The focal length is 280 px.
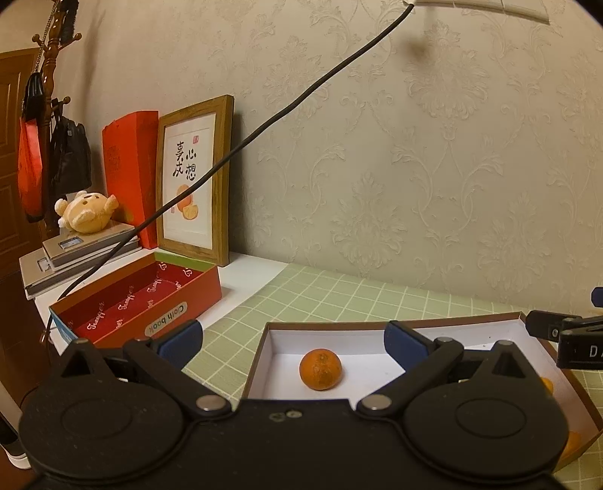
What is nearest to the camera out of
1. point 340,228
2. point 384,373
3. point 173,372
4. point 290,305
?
point 173,372

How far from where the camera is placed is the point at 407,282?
1.550ft

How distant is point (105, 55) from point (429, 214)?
4.200ft

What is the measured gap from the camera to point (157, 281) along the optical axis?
498 millimetres

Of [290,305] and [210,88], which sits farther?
[210,88]

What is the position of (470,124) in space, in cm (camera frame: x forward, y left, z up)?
(33.1, -26.3, 19.9)

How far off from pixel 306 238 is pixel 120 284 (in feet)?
1.20

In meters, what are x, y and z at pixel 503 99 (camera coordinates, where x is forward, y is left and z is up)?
(0.287, -0.311, 0.234)

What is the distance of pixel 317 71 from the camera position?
41.7 centimetres

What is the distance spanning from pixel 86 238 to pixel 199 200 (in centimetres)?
35.5

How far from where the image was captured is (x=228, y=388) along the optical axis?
0.27 m

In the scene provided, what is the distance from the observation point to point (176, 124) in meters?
0.57

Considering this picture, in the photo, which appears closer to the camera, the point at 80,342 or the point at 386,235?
the point at 80,342

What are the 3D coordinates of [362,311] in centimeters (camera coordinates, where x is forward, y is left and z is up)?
(39.2, -9.5, -8.0)

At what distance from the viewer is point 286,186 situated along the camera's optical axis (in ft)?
1.74

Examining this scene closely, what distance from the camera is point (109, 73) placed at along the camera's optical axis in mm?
730

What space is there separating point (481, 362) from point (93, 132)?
137.7cm

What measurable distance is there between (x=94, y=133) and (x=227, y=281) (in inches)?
40.34

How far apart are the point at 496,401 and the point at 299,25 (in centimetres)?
57.8

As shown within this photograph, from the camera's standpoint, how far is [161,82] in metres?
0.61

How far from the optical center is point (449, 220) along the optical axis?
15.84 inches

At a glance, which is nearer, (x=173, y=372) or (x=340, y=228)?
(x=173, y=372)

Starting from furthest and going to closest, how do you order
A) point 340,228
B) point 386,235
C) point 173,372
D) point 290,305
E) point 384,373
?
point 340,228 → point 386,235 → point 290,305 → point 384,373 → point 173,372
